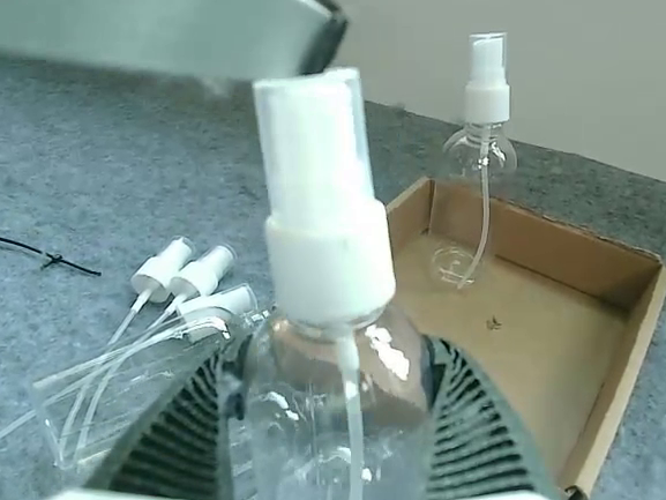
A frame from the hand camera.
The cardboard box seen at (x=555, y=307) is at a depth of 11.9 inches.
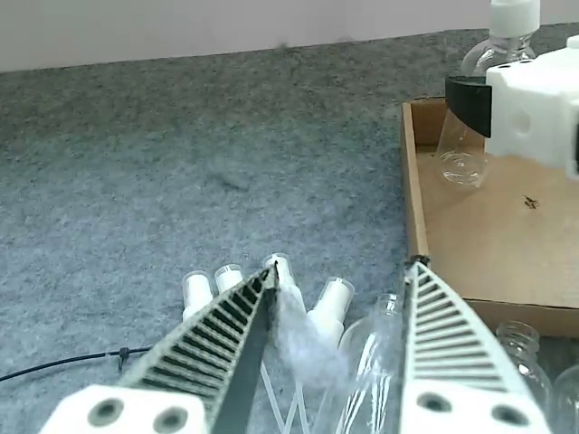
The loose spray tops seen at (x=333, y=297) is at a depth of 9.0 inches.
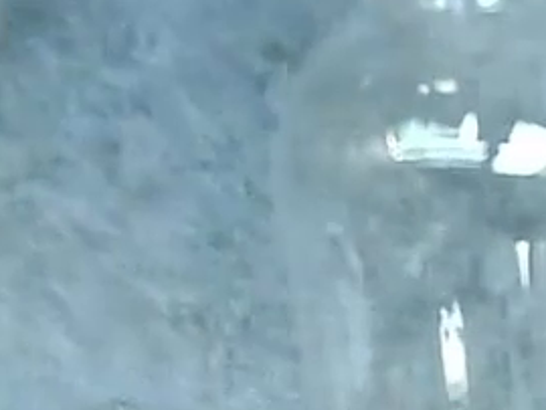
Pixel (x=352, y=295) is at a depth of 5.0 inches.
